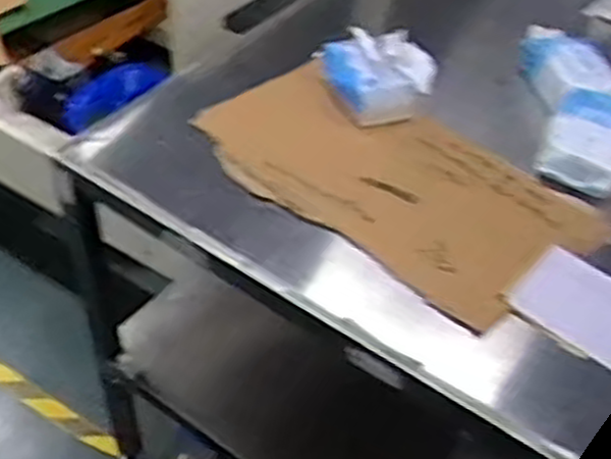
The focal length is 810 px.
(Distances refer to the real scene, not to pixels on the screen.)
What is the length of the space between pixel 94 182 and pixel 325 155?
31.1cm

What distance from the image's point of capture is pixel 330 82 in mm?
1196

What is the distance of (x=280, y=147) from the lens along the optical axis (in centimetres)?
110.7

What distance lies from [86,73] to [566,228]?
145.8cm

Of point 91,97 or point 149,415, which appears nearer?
point 149,415

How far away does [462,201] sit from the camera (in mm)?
1053

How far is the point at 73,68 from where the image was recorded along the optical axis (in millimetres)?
2099

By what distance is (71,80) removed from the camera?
207.1 cm

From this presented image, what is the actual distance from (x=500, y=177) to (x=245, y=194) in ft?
1.127

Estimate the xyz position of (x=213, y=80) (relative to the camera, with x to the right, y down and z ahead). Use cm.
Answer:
(-15.2, -24.6, 132.6)

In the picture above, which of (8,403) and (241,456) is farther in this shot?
(8,403)

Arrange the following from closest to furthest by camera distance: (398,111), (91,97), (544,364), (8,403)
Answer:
(544,364) → (398,111) → (8,403) → (91,97)

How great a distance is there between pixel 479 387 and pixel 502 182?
341 millimetres

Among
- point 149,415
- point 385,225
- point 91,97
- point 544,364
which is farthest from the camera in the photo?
point 91,97

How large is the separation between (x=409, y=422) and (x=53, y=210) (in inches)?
45.28

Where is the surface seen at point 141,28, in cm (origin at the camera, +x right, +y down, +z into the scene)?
(-54.6, -66.8, 267.1)

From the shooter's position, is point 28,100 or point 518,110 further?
point 28,100

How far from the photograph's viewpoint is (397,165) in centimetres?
110.0

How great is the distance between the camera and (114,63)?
2.148 m

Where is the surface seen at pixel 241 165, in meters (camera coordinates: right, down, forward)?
(-0.087, -0.087, 1.097)

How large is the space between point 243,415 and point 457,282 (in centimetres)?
46.7

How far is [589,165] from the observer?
1.066 m

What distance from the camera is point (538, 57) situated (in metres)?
1.217
